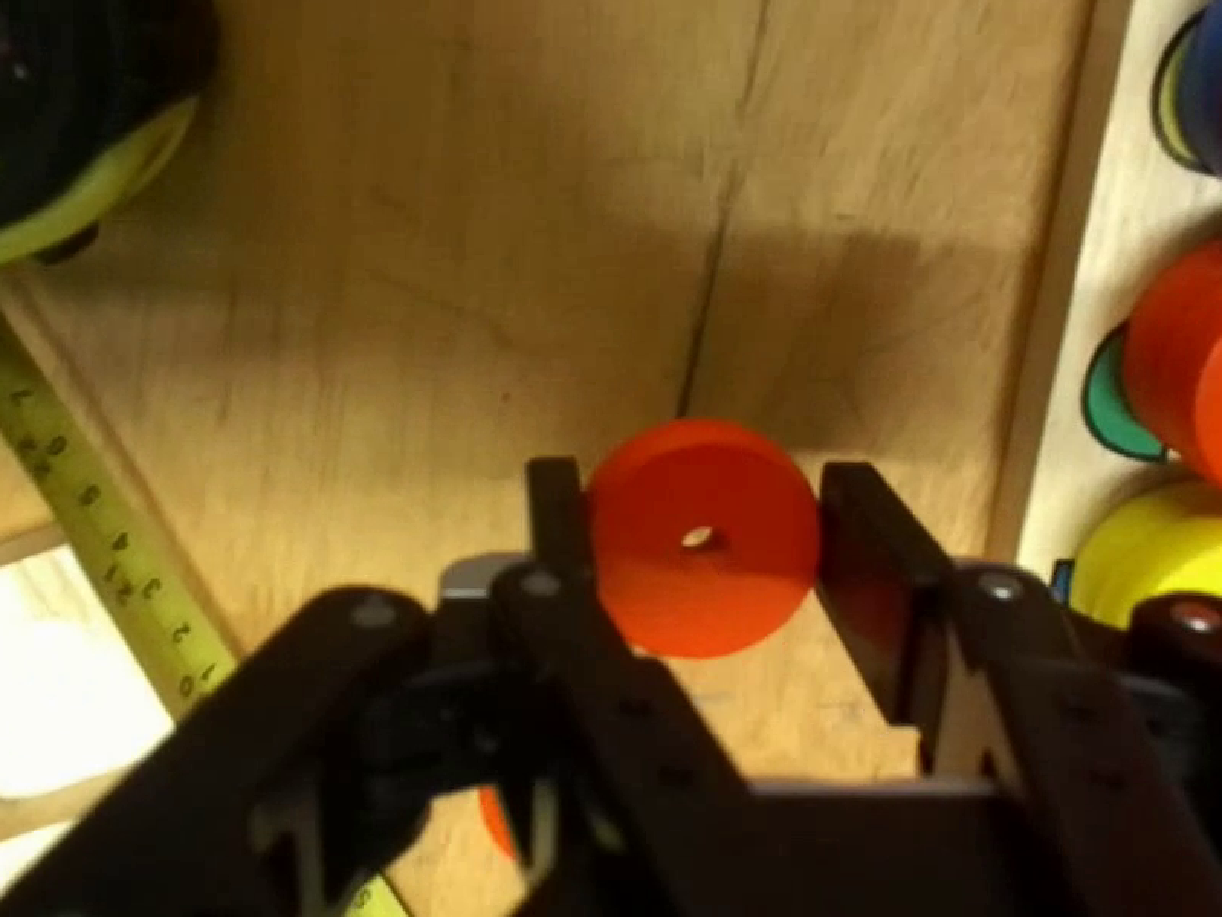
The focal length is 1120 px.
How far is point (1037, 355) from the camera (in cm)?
18.1
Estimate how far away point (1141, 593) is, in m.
0.174
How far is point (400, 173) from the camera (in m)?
0.175
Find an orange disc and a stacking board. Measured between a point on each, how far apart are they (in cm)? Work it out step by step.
Orange disc: pixel (711, 592), depth ~ 16.3 cm
Stacking board: pixel (1138, 219), depth ~ 16.7 cm
Difference across the image ~ 8.5 cm
Depth difference = 16.7 - 16.3 = 0.4 cm
Straight-line distance = sqrt(difference across the image**2 + depth difference**2) = sqrt(8.5**2 + 0.4**2) = 8.5 cm
